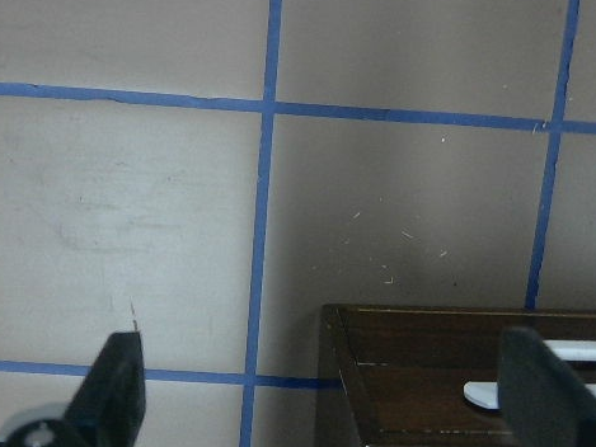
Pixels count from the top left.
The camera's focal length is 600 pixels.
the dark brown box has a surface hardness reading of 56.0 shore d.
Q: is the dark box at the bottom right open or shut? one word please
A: open
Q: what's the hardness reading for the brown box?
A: 56.0 shore d
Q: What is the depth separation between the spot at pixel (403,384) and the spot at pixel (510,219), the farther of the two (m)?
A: 0.112 m
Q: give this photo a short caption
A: dark box on a blue-lined grid surface
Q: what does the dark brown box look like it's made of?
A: it looks like it's made of dark stained wood.
